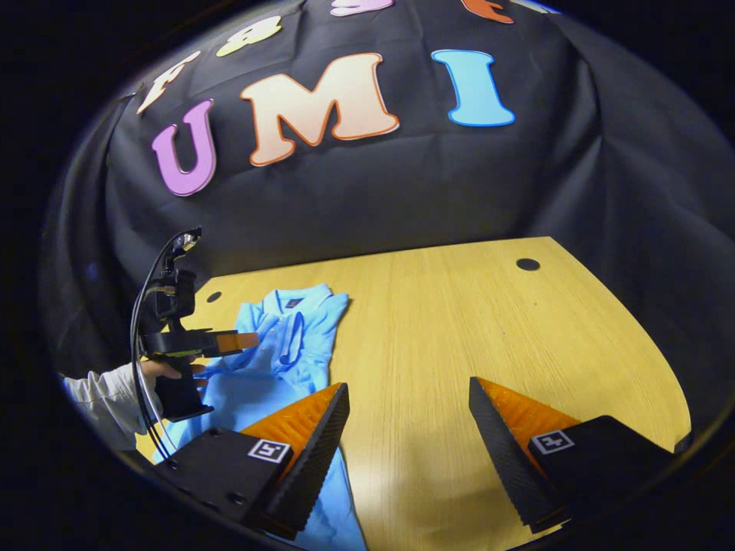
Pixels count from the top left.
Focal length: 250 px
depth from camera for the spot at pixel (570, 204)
48.7 centimetres
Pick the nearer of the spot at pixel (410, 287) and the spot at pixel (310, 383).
the spot at pixel (310, 383)
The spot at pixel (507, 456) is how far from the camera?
5.9 centimetres
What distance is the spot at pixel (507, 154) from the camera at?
44.0 centimetres
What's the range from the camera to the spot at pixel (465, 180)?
49.1 centimetres
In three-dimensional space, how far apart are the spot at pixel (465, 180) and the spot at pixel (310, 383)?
54.8 centimetres
